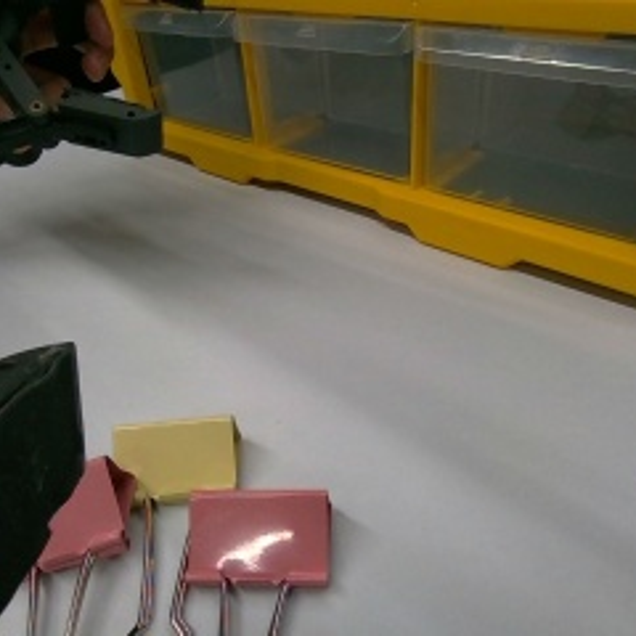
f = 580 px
Does the yellow clip @ 178,454 fit in 13 millimetres of space side to side?
=> no
Compute the real length of the yellow clip @ 178,454.
=> approx. 39 millimetres
For this image, determine the depth of the organizer @ 520,123.
=> approx. 255 millimetres
Tell me the distance from the viewpoint to the yellow clip @ 178,454.
=> approx. 192 millimetres
the depth at the pink binder clip @ 261,533?
=> approx. 168 millimetres
